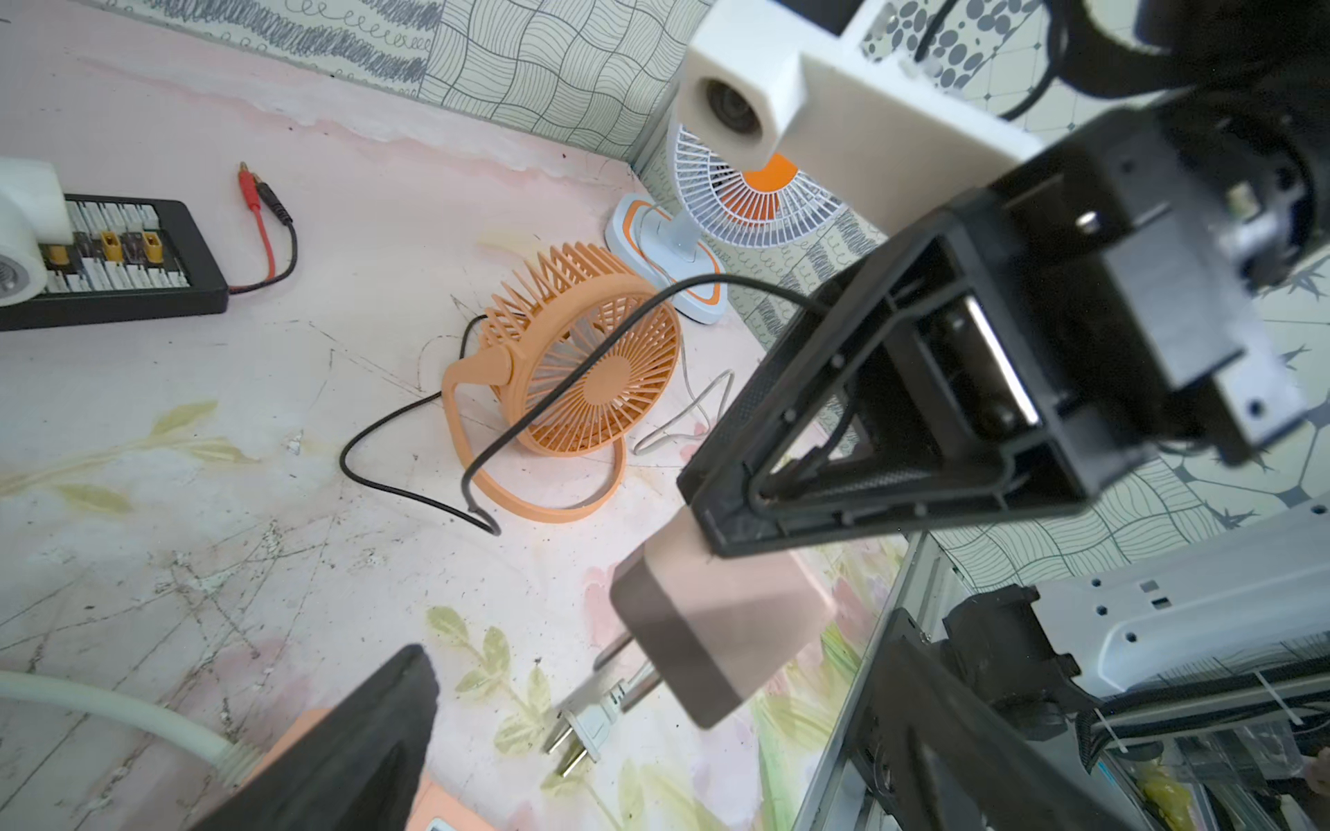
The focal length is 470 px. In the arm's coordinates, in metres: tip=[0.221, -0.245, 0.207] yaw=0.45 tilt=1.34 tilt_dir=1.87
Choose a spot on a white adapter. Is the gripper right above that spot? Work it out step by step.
White adapter: pixel (721, 617)
Spot straight below the gripper: (439, 805)
Error right in the image ~ 0.024 m
Error up in the image ~ 0.017 m
Image right, in the arm's axes = (cos(yaw), sin(yaw)) = (cos(0.45), sin(0.45)) = (0.900, 0.435)
Image up, in the arm's axes = (-sin(yaw), cos(yaw)) = (-0.435, 0.900)
Move = error right * image right + error up * image up = 0.024 * (0.900, 0.435) + 0.017 * (-0.435, 0.900) = (0.014, 0.026) m
Target = tip + move = (0.221, -0.245) + (0.014, 0.026) = (0.235, -0.219) m
Length of the move = sqrt(0.014**2 + 0.026**2) = 0.030 m
Lined up (within 0.02 m)? 0.030 >= 0.02, so no
